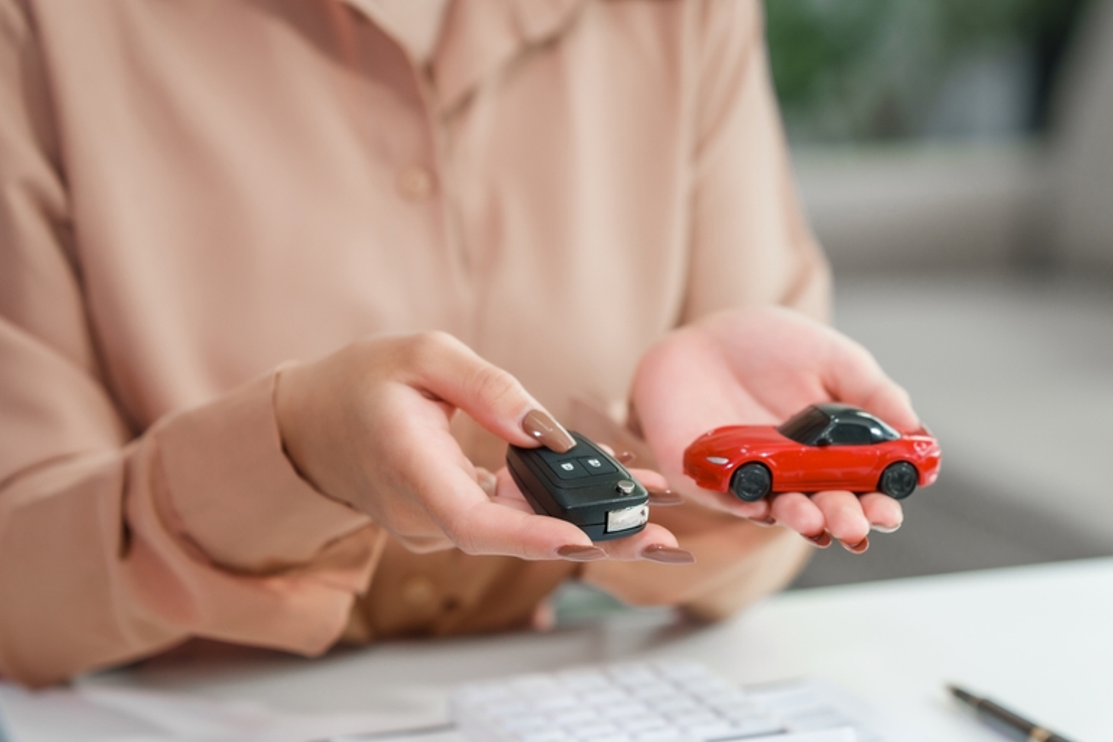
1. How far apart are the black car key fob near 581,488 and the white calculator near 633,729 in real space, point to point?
Around 5.3 in.
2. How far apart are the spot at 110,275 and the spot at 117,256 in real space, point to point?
Around 0.4 in.
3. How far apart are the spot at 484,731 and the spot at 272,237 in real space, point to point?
Around 11.3 in.
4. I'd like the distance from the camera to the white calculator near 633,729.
Around 34.3 in.
